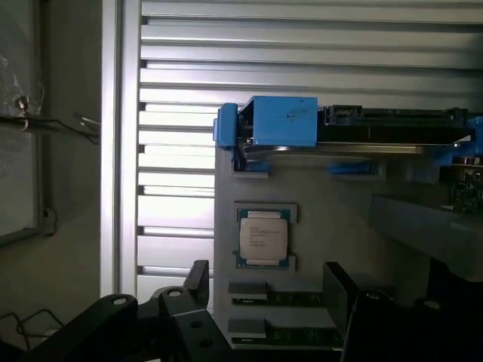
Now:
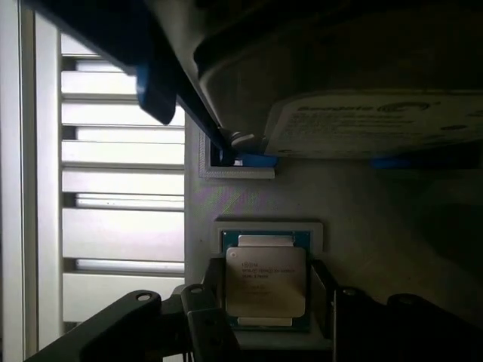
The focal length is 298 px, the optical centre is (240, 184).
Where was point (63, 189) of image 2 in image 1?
[139, 183]
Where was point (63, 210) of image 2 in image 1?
[138, 197]
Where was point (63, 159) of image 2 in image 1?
[139, 165]
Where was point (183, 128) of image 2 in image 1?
[213, 147]
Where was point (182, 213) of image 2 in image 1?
[212, 199]
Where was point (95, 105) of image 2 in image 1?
[159, 131]
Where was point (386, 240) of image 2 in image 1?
[335, 216]
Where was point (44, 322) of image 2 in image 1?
[125, 266]
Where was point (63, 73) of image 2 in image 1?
[139, 112]
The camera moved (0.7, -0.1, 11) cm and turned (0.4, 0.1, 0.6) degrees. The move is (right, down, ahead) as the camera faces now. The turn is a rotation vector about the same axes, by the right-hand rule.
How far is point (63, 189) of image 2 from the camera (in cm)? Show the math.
Match in image 1: (139, 183)
Lens distortion: small
Without the rotation = (139, 183) rotated by (-0.4, -0.1, -0.6) degrees = (138, 186)
Shift in x = 138 − 63 = 75 px
Pixels from centre = 138 − 240 = -102 px
Depth = (focal length × move right − pixels from centre × move ahead) ÷ shift = (298 × 0.7 − (-102) × 11) ÷ 75 = (208.6 − (-1122)) ÷ 75 = 1330.6 ÷ 75 = 17.7 cm
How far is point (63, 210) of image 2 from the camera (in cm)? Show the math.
Match in image 1: (138, 197)
Lens distortion: small
Without the rotation = (138, 197) rotated by (-0.4, -0.1, -0.6) degrees = (138, 200)
Shift in x = 138 − 63 = 75 px
Pixels from centre = 138 − 240 = -102 px
Depth = (focal length × move right − pixels from centre × move ahead) ÷ shift = (298 × 0.7 − (-102) × 11) ÷ 75 = (208.6 − (-1122)) ÷ 75 = 1330.6 ÷ 75 = 17.7 cm
